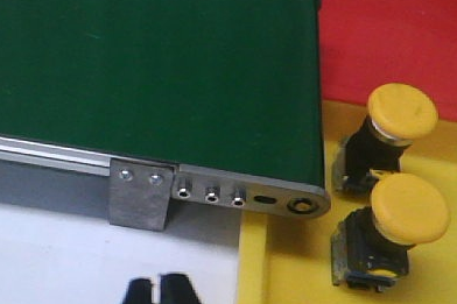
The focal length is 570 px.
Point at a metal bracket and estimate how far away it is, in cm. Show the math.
Location: (139, 184)
Opposite edges: (109, 191), (168, 199)
Size in the image = √((168 - 109)² + (199 - 191)²) = 60 px
Physical size ≈ 3.2 cm
Depth = focal length × physical size / size in the image = 570 × 3.2 / 60 = 30.4 cm
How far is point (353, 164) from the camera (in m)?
0.349
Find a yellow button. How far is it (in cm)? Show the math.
Location: (400, 108)
Opposite edges: (371, 93), (433, 128)
Size in the image = √((433 - 371)² + (128 - 93)²) = 71 px
Physical size ≈ 3.7 cm
Depth = focal length × physical size / size in the image = 570 × 3.7 / 71 = 29.7 cm
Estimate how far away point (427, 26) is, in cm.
46.6
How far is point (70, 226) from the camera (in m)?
0.342
